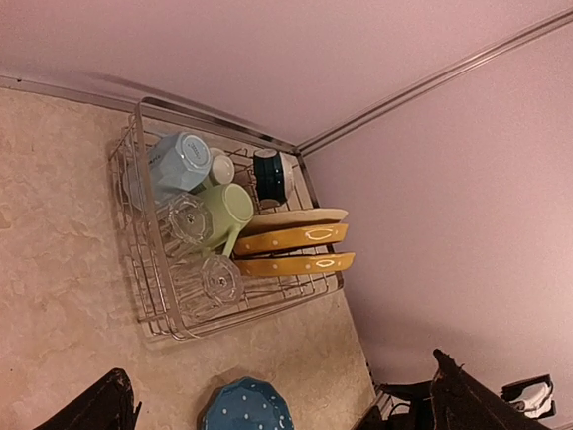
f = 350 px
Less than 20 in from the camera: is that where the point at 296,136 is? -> no
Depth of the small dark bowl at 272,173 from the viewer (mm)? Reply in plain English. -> In camera coordinates, the small dark bowl at 272,173 has a depth of 614 mm.
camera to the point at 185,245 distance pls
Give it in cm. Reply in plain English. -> The point at 185,245 is at a depth of 39.7 cm.
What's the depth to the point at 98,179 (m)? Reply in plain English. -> In camera coordinates, the point at 98,179 has a depth of 0.437 m.
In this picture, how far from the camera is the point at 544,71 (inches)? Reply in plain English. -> In camera coordinates, the point at 544,71 has a depth of 27.0 in.
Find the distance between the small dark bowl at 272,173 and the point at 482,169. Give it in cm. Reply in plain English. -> In the real scene, the small dark bowl at 272,173 and the point at 482,169 are separated by 55.4 cm, point to point.
